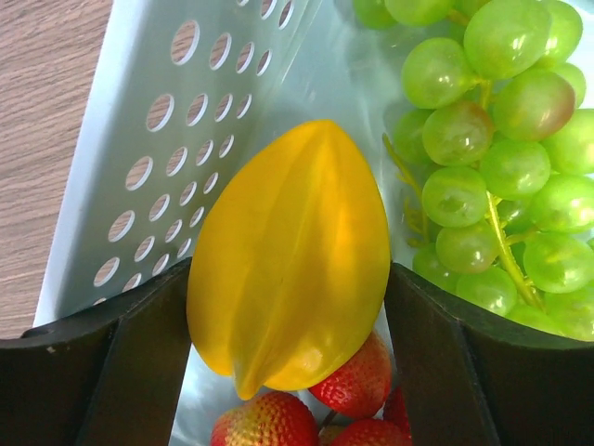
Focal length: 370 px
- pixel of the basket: (176, 129)
